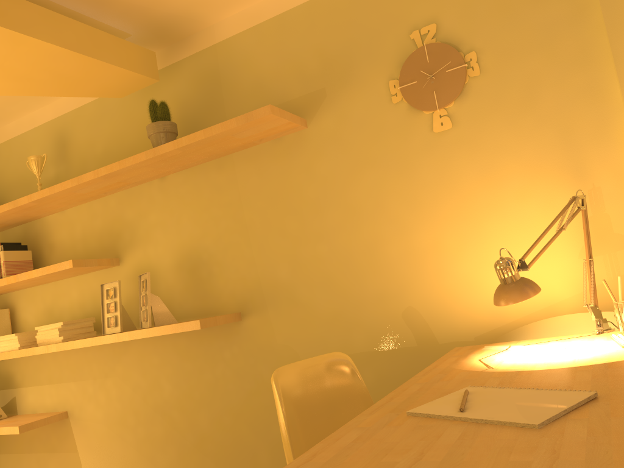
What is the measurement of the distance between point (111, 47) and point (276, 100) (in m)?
0.77

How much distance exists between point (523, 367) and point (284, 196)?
137 cm

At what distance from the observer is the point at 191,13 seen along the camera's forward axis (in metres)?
2.56

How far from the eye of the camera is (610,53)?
187 centimetres

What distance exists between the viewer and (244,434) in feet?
8.40

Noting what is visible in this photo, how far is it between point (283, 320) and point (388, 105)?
1.05m

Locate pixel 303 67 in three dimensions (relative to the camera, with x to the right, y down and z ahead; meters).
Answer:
(-0.04, -0.75, 2.44)

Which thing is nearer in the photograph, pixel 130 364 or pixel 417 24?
pixel 417 24

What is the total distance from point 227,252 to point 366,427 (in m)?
1.65

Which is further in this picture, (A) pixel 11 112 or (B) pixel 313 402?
(A) pixel 11 112

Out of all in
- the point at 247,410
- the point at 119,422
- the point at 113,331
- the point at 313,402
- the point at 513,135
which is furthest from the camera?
the point at 119,422

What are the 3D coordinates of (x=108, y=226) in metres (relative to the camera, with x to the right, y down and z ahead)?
(-1.14, -0.04, 3.02)

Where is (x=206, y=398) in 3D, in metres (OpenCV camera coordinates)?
(-0.52, 0.81, 2.67)

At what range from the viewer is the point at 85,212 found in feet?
10.2

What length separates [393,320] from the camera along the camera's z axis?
222cm

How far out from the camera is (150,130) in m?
2.54

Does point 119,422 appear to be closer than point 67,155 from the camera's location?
Yes

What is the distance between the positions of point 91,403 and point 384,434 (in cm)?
254

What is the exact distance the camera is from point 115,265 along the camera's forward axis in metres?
2.94

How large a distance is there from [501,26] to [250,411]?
6.46 feet

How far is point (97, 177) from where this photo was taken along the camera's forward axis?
263 centimetres

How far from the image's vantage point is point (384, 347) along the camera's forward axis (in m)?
2.23

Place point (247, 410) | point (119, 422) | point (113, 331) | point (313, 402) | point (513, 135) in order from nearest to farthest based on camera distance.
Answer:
point (313, 402), point (513, 135), point (247, 410), point (113, 331), point (119, 422)
